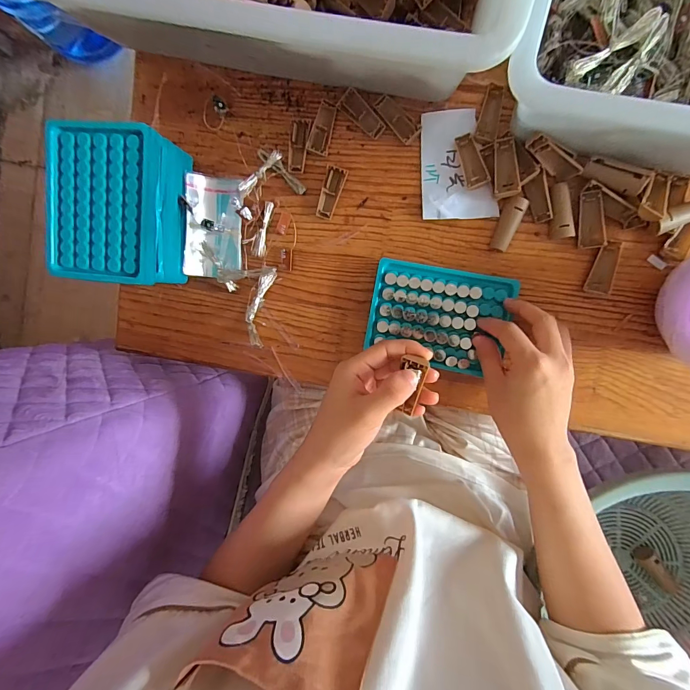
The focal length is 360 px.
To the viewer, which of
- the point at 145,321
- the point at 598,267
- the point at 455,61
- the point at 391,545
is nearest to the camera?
the point at 455,61

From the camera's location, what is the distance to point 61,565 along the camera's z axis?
0.864ft

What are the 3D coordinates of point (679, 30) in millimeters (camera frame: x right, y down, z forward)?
(243, -228, 258)

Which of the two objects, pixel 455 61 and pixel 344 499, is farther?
pixel 344 499

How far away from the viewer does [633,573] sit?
0.435 m

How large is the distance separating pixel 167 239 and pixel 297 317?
0.144 meters

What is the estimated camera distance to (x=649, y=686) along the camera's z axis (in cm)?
23.8

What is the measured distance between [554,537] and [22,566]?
0.378 meters

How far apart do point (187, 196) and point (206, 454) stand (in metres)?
0.273

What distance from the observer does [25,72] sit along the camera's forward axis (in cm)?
89.4

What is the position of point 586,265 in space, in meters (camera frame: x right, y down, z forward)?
(0.227, -0.075, 0.339)

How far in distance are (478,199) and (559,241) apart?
8.6cm

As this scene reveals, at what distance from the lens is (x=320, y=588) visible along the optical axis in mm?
242

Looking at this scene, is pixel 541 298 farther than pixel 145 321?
No

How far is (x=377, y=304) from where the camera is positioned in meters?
0.356

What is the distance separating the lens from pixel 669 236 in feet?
1.050

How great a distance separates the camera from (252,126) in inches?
14.40

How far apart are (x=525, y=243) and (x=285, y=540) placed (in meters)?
0.348

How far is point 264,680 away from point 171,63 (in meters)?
0.505

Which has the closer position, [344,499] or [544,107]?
[544,107]

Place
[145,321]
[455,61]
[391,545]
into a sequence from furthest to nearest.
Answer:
[145,321] → [391,545] → [455,61]

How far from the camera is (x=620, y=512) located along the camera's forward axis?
44.2 centimetres

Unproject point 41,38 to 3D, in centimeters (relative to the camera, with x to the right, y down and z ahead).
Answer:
(-70.6, -71.4, 83.9)
